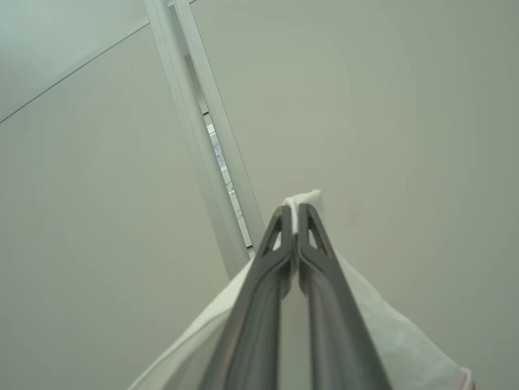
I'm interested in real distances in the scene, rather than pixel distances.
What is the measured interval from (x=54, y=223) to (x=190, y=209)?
0.245m

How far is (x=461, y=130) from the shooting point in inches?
13.02

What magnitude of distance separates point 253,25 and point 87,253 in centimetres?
43.9

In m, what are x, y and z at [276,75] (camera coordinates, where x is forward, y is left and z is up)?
(0.393, -0.024, 0.167)

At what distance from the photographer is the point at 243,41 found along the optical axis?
1.339 ft

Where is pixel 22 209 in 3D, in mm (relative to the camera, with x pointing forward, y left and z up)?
(512, 411, -25)

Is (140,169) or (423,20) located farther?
(140,169)

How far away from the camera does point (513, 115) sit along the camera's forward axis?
31.3 centimetres

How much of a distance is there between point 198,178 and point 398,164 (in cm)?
28.5

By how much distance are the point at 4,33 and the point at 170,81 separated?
14.96 inches

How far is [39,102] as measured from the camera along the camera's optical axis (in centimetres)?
50.5

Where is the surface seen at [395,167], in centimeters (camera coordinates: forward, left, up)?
(35.6, -17.9, 3.5)

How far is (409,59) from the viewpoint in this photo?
0.346 metres

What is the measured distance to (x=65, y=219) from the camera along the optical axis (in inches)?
19.23

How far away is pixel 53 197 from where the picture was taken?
1.620 ft

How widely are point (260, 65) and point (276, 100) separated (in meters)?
0.056

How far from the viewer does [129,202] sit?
45.9cm

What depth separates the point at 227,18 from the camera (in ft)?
1.360

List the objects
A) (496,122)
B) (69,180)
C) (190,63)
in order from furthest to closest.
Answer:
(69,180) → (190,63) → (496,122)

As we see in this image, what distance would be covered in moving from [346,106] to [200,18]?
262 mm

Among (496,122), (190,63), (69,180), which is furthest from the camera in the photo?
(69,180)

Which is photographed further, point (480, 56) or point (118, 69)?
point (118, 69)

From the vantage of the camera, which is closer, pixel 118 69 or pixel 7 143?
pixel 118 69
